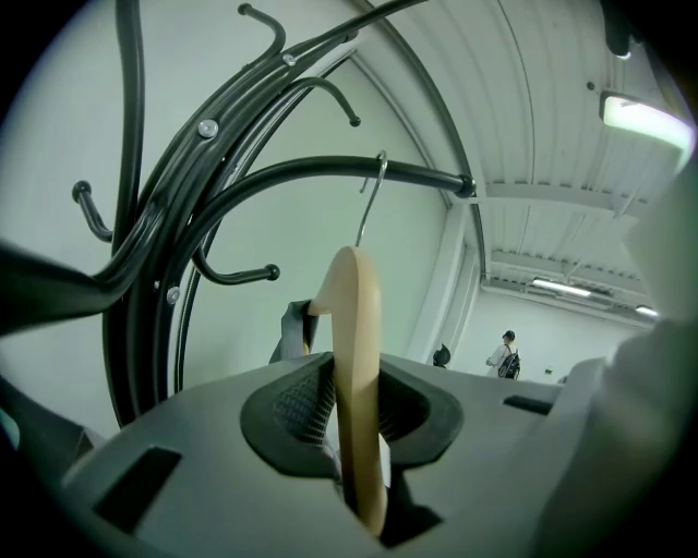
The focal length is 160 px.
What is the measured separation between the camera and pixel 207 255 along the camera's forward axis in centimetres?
39.4

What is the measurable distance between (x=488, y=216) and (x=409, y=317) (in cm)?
157.5

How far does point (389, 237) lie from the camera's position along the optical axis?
93.1 cm

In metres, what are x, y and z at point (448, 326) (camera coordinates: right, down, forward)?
(1.398, 0.698, 2.082)

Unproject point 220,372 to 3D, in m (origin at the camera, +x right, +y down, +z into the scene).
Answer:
(-0.462, 0.341, 0.451)

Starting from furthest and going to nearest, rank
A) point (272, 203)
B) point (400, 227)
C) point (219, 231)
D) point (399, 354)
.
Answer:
point (399, 354) > point (400, 227) > point (272, 203) > point (219, 231)

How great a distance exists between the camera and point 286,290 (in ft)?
1.915

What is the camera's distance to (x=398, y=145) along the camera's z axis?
84.3 centimetres

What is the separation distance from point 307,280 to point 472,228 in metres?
2.176

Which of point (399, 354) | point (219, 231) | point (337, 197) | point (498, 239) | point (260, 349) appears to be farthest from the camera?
point (498, 239)

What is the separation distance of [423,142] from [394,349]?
164.6cm

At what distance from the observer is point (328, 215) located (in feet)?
2.103

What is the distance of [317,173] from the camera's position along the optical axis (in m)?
0.096

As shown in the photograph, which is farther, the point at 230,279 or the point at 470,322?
the point at 470,322

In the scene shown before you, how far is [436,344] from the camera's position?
2072 mm

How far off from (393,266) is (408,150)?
800mm

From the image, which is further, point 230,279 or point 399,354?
point 399,354

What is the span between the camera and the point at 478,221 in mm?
1824

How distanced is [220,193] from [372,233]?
0.792m

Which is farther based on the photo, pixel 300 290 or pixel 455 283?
pixel 455 283

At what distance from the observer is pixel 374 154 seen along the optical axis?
73.0 cm

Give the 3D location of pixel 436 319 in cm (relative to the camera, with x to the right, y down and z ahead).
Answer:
(77.2, 38.0, 134.5)
